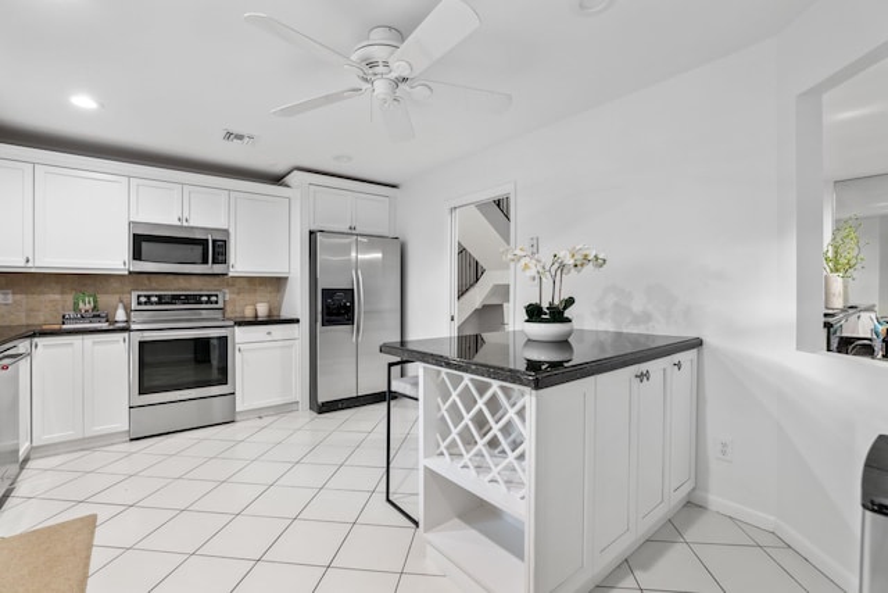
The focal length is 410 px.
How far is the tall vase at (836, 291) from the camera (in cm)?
267.0
